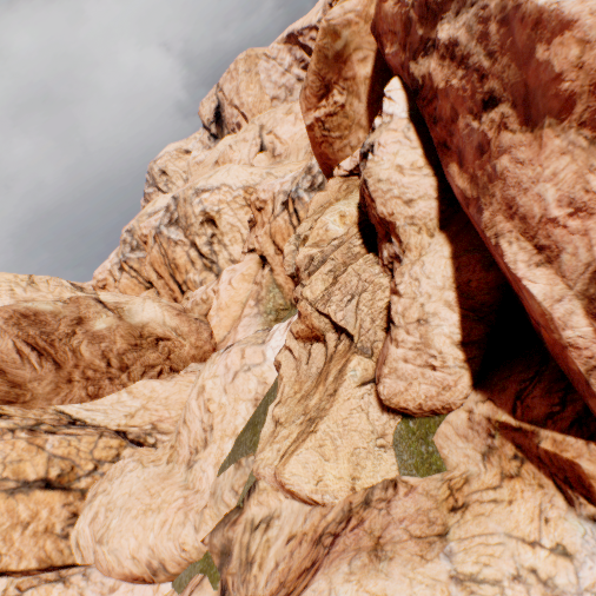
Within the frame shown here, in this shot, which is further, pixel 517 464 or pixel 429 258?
pixel 429 258

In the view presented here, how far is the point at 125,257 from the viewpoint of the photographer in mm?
59357

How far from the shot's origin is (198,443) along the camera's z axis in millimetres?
12232

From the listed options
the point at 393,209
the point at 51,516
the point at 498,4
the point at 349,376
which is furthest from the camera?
the point at 51,516

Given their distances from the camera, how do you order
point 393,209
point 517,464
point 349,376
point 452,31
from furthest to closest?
1. point 349,376
2. point 393,209
3. point 452,31
4. point 517,464

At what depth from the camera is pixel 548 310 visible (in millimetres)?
3367

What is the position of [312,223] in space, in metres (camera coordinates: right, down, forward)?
(0.33, -1.63, 8.30)

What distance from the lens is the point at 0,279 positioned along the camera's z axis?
97.1 feet

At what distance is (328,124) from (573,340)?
744cm

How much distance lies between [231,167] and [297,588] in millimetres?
47535

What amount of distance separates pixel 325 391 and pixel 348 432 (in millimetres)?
972

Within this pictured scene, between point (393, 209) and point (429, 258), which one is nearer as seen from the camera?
point (429, 258)

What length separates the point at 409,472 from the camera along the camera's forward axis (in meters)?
5.66

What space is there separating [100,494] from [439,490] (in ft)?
43.7

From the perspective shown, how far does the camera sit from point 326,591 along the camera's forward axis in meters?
4.19

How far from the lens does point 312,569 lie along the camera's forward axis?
4.95 m

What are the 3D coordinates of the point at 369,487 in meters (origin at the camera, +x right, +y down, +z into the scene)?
(1.15, 3.06, 6.01)

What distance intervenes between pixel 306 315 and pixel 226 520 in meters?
5.18

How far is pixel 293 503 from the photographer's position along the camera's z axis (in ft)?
24.9

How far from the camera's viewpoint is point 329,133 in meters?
9.01

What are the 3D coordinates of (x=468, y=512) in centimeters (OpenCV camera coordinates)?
(199, 251, 435)

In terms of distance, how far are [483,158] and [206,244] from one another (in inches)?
1685

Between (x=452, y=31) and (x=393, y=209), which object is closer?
(x=452, y=31)
